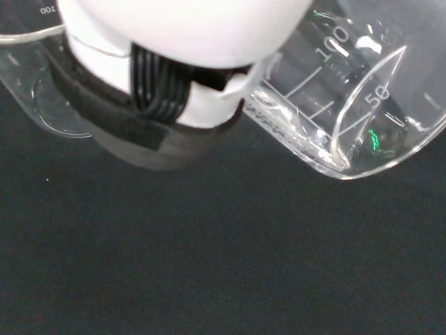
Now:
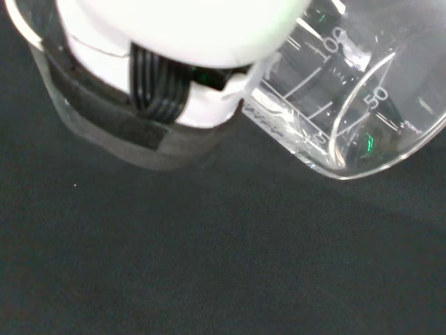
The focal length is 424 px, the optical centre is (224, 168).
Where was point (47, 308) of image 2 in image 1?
[23, 303]
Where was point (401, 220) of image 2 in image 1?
[391, 187]
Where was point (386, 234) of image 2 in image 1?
[375, 203]
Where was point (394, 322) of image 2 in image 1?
[391, 293]
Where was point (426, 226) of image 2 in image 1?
[419, 190]
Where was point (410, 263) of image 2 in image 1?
[404, 230]
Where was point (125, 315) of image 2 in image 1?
[102, 305]
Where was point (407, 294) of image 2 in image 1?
[403, 263]
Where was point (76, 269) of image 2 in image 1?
[50, 263]
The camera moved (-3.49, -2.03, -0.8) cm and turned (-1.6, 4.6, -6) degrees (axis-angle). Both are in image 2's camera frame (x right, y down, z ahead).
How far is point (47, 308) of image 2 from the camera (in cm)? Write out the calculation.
In image 1: (23, 303)
Lens distortion: small
Without the rotation = (23, 303) rotated by (1.6, -4.6, 6) degrees = (-32, 271)
Disparity in x = -32 − 47 = -79 px
Pixels from centre = -32 − 224 = -256 px
Depth = (focal length × move right − pixels from centre × move ahead) ÷ disparity = (424 × (-3.49) − (-256) × (-0.8)) ÷ (-79) = (-1479.76 − 204.8) ÷ (-79) = -1684.56 ÷ (-79) = 21.3 cm
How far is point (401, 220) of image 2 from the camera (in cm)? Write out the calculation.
In image 1: (391, 187)
Lens distortion: small
Without the rotation = (391, 187) rotated by (1.6, -4.6, 6) degrees = (350, 190)
Disparity in x = 350 − 401 = -51 px
Pixels from centre = 350 − 224 = 126 px
Depth = (focal length × move right − pixels from centre × move ahead) ÷ disparity = (424 × (-3.49) − 126 × (-0.8)) ÷ (-51) = (-1479.76 − (-100.8)) ÷ (-51) = -1378.96 ÷ (-51) = 27.0 cm
